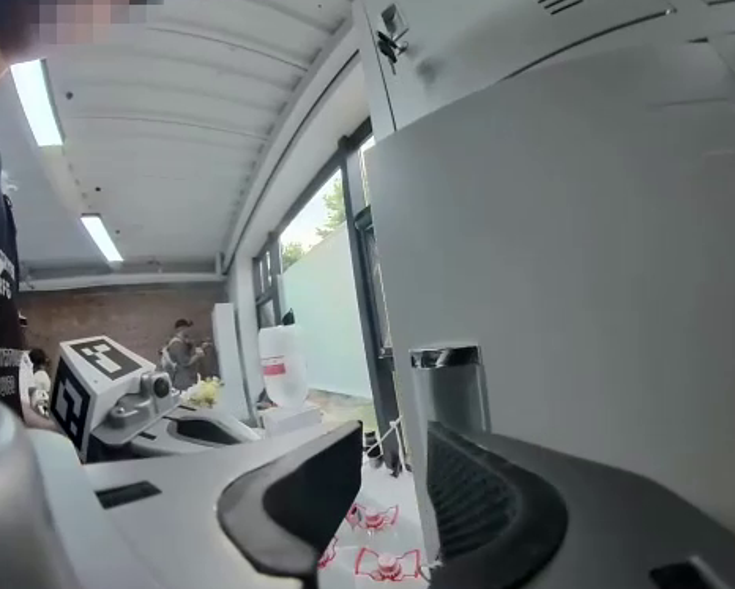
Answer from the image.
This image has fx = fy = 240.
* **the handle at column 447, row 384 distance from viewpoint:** 0.12 m
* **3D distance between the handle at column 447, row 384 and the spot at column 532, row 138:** 0.15 m
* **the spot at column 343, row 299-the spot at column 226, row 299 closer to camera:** the spot at column 343, row 299
